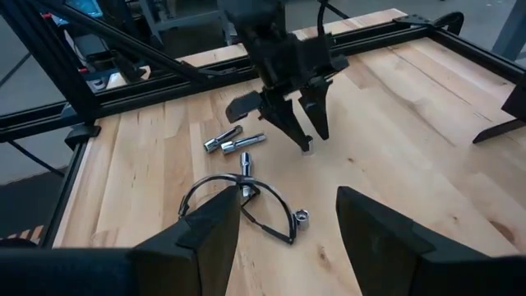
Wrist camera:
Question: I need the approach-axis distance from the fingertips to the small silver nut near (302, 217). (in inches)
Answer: About 6 inches along the axis.

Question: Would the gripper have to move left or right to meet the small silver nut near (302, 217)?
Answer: Should be right.

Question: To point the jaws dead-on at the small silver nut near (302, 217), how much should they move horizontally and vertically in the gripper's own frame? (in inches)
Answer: Go 1 inch right and 5 inches down.

